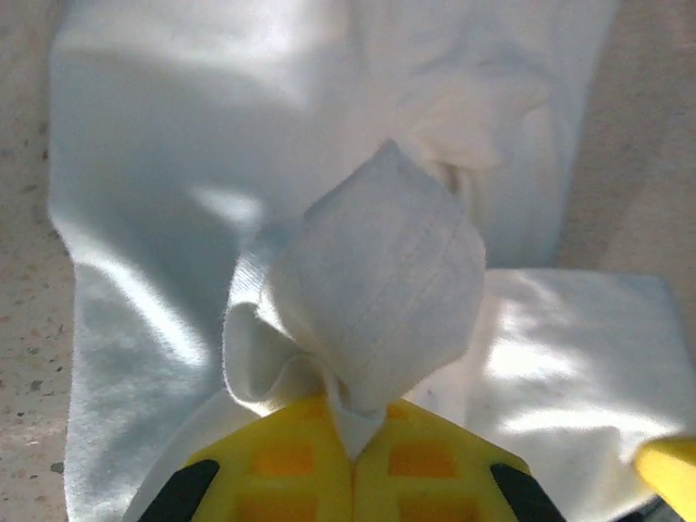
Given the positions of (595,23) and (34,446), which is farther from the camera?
(595,23)

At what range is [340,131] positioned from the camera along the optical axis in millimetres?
157

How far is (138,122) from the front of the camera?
0.120 meters

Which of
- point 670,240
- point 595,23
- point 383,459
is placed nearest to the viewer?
point 383,459

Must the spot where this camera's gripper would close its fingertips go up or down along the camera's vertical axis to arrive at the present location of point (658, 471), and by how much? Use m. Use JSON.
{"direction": "down", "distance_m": 0.044}

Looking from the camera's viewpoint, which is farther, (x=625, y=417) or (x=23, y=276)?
(x=625, y=417)

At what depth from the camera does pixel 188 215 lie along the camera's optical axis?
0.133 m

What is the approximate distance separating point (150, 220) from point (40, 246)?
0.029 meters

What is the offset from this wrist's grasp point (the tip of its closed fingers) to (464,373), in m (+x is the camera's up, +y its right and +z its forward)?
(-0.011, 0.046, 0.077)

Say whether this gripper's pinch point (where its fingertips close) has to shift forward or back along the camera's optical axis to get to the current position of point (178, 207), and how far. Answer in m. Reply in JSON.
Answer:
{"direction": "forward", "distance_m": 0.038}

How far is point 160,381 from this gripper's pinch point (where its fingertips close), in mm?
78

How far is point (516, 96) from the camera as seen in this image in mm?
208

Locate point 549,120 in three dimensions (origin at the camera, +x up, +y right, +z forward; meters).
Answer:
(0.076, 0.110, 0.228)

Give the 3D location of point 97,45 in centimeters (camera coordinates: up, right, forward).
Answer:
(5.7, -6.6, 11.1)

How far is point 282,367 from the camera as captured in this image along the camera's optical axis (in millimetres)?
84

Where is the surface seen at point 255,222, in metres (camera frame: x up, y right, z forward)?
(0.013, -0.032, 0.146)

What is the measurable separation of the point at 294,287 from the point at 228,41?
0.095 m

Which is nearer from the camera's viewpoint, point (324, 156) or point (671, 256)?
point (324, 156)

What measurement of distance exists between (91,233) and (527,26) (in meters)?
0.209

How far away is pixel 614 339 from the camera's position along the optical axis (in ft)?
0.539

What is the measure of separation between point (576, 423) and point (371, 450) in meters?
0.133

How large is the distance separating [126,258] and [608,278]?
0.176 metres

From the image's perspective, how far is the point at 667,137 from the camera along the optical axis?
0.319 metres

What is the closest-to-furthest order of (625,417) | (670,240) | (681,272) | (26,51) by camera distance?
(26,51), (625,417), (670,240), (681,272)

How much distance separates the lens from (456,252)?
0.076 metres

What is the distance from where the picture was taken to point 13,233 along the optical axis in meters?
0.109

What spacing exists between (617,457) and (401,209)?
0.155 metres
